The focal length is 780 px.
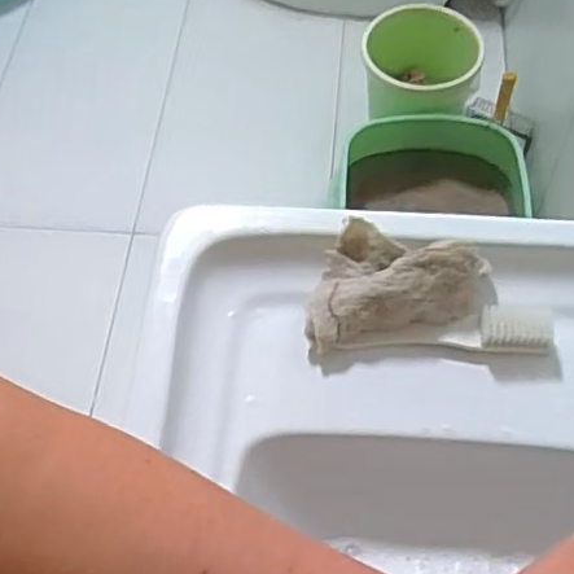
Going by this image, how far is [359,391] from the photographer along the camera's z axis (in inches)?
20.47

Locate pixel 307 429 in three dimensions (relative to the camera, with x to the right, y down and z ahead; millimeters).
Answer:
(14, 95, 512)

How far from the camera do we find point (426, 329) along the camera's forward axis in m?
0.527

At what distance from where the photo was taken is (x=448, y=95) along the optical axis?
1.490 meters

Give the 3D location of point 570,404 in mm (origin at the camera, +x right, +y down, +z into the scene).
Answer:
(188, 78, 509)

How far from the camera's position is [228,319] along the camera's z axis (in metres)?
0.543

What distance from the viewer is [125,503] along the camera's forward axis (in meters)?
0.276

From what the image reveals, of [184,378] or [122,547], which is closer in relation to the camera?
[122,547]

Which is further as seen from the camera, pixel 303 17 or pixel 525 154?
pixel 303 17

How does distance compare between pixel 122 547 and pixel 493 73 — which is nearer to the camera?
pixel 122 547

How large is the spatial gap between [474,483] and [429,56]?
1262mm

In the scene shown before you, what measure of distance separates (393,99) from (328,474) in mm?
1119

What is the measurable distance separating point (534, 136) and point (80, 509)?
4.537ft

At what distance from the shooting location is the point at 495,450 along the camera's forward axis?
50.1 centimetres

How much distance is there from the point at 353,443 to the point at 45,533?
27.0cm

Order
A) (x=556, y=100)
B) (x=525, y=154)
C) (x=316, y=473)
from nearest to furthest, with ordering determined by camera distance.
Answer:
(x=316, y=473) → (x=525, y=154) → (x=556, y=100)

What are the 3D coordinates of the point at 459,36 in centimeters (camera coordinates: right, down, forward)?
(34.1, -49.3, 154.8)

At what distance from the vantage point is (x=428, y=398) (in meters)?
0.516

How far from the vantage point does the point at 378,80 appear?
1.483 metres

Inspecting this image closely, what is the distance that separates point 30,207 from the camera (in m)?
2.237

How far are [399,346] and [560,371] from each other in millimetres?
108

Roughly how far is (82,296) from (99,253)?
10.1 centimetres

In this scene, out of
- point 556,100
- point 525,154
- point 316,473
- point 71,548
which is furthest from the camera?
point 556,100
